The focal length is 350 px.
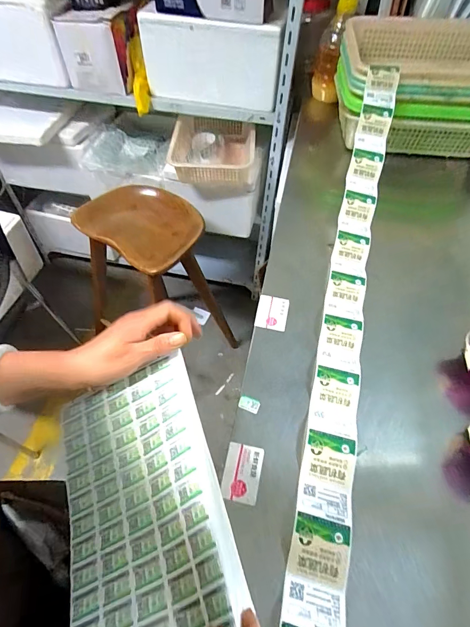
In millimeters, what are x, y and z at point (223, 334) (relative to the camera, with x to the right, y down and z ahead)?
(-56, 96, 1628)

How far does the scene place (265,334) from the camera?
1.685 feet

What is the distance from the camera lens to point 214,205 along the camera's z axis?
1.379m

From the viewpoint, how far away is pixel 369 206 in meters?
0.612

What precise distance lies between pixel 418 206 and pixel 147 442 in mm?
787

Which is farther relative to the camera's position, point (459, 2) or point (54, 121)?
point (54, 121)

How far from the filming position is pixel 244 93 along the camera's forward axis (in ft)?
3.398

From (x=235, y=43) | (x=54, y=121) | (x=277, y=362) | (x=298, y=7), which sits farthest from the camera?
(x=54, y=121)

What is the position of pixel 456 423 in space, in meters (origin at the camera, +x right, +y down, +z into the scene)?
(0.278, 0.137, 0.439)

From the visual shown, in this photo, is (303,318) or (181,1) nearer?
(303,318)

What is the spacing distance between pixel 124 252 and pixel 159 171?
0.366 m

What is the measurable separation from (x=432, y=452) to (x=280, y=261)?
3.867 ft

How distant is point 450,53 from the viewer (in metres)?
0.765

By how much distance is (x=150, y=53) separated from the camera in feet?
3.341

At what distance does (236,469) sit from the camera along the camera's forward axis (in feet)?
1.309

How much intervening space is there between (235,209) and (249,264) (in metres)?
0.363

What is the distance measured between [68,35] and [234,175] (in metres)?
0.583

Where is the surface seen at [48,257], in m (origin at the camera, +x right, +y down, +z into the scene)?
(-0.966, -0.290, 1.824)

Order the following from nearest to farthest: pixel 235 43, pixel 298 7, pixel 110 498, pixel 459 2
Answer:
pixel 110 498 < pixel 459 2 < pixel 298 7 < pixel 235 43

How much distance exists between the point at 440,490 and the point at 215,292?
1.508 m

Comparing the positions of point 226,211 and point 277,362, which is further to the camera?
point 226,211

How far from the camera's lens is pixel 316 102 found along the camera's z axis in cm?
94.7

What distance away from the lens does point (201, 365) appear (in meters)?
1.580
